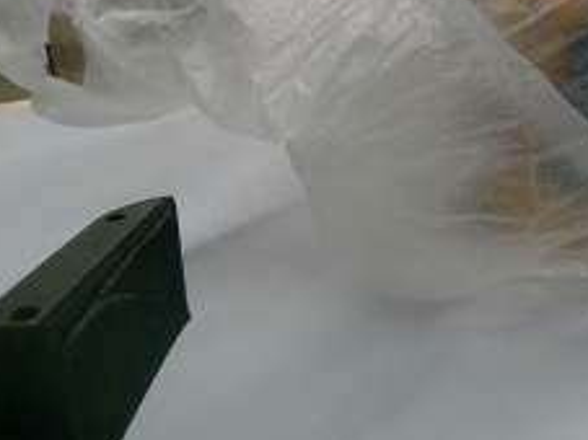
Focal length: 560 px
Q: Report the depth value at the spot at pixel (283, 226).
A: 11 inches
Q: Quick one: depth of the spot at pixel (371, 368)?
A: 8 inches
Q: Work out whether the spot at pixel (301, 200) or the spot at pixel (306, 76) is the more distant one.
A: The spot at pixel (301, 200)
Q: How far is the bag seen at (384, 97) from me, looking through this camera?
A: 6 inches
Q: what depth is the spot at pixel (156, 330) at
A: 4 inches
Q: Of the spot at pixel (187, 192) and the spot at pixel (369, 55), which is a longer way from the camera?
A: The spot at pixel (187, 192)
Q: Now find how far the bag seen at (384, 97) is from the spot at pixel (156, 330).
A: 4 inches
Q: How far apart, point to point, are the spot at pixel (371, 368) and the spot at pixel (301, 200)?
A: 5 inches
